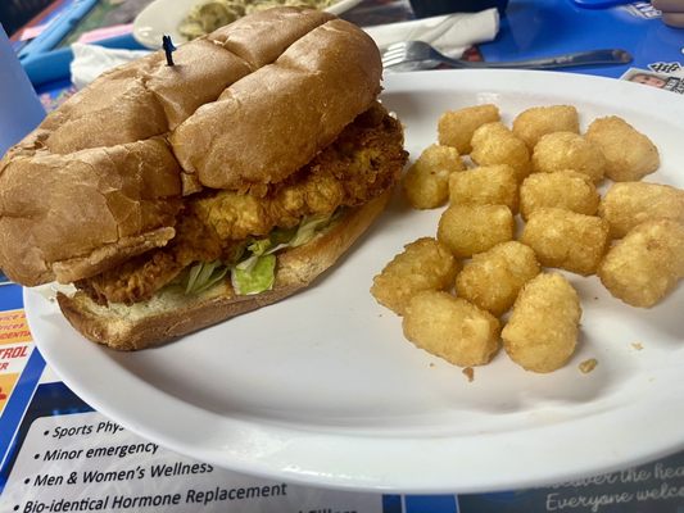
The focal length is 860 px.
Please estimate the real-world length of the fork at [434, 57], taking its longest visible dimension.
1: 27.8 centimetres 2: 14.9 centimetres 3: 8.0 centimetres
2
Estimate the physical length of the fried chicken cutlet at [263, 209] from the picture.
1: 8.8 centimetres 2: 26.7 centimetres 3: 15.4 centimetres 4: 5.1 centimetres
3
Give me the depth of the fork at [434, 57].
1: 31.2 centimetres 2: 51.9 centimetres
2
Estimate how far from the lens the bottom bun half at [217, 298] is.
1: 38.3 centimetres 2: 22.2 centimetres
1
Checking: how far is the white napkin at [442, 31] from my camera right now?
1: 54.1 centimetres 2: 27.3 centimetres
1
